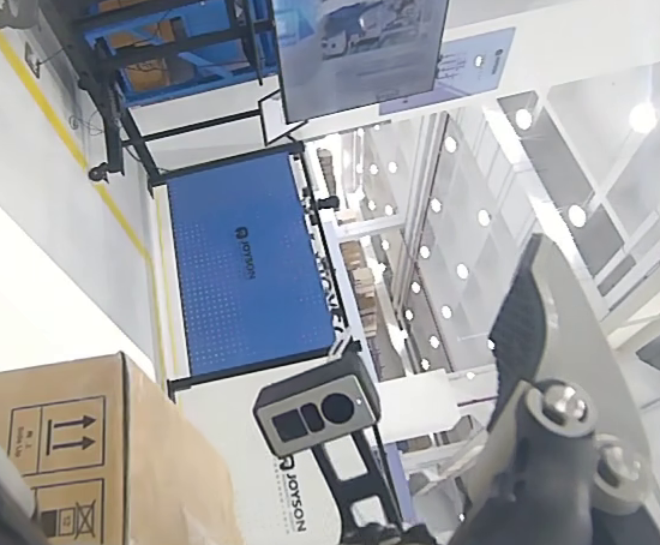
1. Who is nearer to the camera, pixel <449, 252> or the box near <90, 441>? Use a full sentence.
Between pixel <449, 252> and the box near <90, 441>, the one closer to the camera is the box near <90, 441>.
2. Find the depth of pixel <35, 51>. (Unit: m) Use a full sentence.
Pixel <35, 51> sits 2.277 m from the camera.
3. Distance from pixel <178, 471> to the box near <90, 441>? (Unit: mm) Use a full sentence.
The real-world distance between the box near <90, 441> and pixel <178, 471> is approximately 85 mm.
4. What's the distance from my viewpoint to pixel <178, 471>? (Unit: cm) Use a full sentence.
The camera sees pixel <178, 471> at a depth of 33.6 cm.
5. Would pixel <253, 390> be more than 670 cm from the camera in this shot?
No.
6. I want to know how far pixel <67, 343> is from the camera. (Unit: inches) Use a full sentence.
From the viewpoint of this photo, pixel <67, 343> is 23.9 in away.
